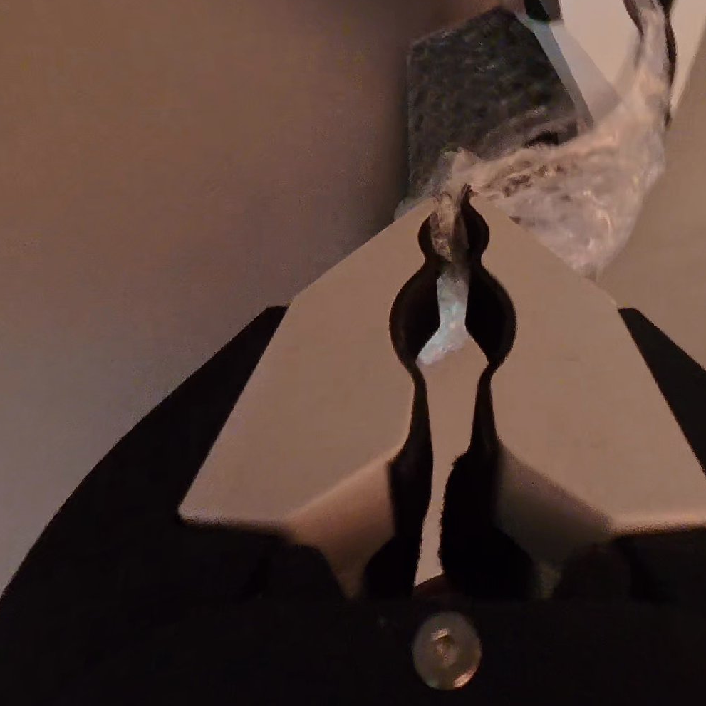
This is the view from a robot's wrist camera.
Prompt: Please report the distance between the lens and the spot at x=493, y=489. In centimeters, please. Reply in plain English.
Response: The estimated depth of the spot at x=493, y=489 from the camera is 7.9 centimeters.

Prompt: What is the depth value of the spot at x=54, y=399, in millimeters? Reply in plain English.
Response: The z-distance from the camera to the spot at x=54, y=399 is 188 millimeters.

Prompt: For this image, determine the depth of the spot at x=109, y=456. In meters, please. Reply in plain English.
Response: Looking through the camera, the spot at x=109, y=456 is about 0.080 meters away.

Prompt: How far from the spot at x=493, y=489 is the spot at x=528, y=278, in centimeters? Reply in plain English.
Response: The 3D distance between the spot at x=528, y=278 and the spot at x=493, y=489 comes to 3.7 centimeters.

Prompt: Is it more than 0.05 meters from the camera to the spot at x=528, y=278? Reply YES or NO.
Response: YES

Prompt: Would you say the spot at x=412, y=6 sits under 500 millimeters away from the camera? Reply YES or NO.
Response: YES

